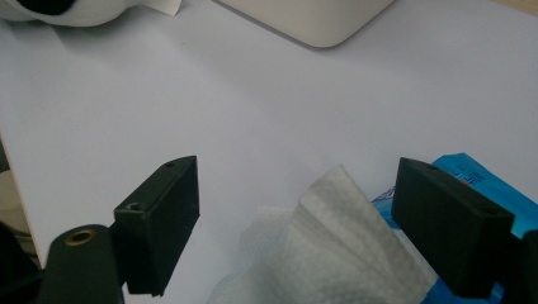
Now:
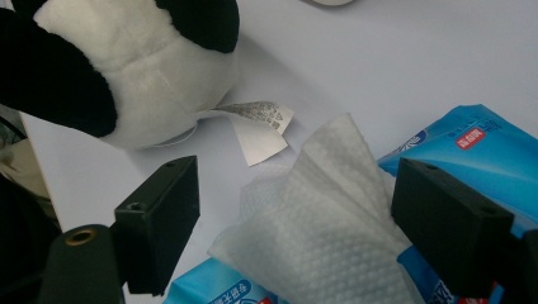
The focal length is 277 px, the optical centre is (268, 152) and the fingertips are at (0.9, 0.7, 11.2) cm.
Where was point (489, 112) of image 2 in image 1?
[472, 161]
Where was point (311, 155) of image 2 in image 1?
[309, 207]
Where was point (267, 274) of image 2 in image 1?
out of view
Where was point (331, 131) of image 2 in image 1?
[328, 183]
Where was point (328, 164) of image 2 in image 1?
[326, 216]
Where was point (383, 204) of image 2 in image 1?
[385, 256]
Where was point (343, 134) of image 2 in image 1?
[339, 186]
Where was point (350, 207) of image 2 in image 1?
[351, 260]
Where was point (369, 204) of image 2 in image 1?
[371, 257]
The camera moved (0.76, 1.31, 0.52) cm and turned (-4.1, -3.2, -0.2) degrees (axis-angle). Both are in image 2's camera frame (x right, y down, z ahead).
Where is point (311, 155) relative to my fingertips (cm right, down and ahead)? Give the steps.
In image 1: (309, 207)
Lens distortion: small
With the camera's turn undone = (309, 207) rotated by (4.1, 3.2, 0.2) degrees = (324, 187)
Shift in y = 187 - 155 = 32 px
Pixels from centre = 187 - 152 = 35 px
Depth = (focal length * move down - pixels from centre * move ahead) / shift = (277 * 1.31 - 35 * 0.52) / 32 = (362.87 - 18.2) / 32 = 344.67 / 32 = 10.8 cm
Right of the camera = (x - centre x) * depth / focal length = (311 - 268) * 10.8 / 277 = 1.7 cm
Down from the camera = (y - centre y) * depth / focal length = (155 - 152) * 10.8 / 277 = 0.1 cm
From the fingertips = (right, down, depth) - fingertips = (1.7, 0.1, 10.8) - (0.9, 0.7, 11.2) = (0.8, -0.6, -0.4) cm
Is that point where the fingertips would close? yes
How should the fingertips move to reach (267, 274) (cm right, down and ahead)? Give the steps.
In image 1: out of view, so can't triangulate
Depth by eye ≈ 10.0 cm
Right of the camera = (x - centre x) * depth / focal length = (267 - 268) * 10.0 / 277 = 0.0 cm
Down from the camera = (y - centre y) * depth / focal length = (274 - 152) * 10.0 / 277 = 4.4 cm
From the fingertips = (right, down, depth) - fingertips = (0.0, 4.4, 10.0) - (0.9, 0.7, 11.2) = (-0.9, 3.7, -1.2) cm
Is that point where the fingertips would close? no
